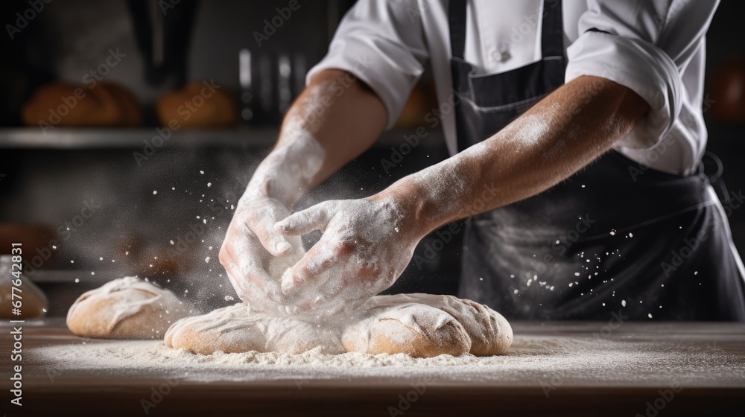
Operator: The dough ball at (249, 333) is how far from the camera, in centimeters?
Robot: around 105.5 centimeters
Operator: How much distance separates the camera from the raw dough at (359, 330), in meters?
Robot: around 1.054 meters
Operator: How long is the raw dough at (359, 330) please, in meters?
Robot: around 0.361 meters
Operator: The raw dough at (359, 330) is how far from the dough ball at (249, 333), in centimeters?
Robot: around 11.6 centimeters
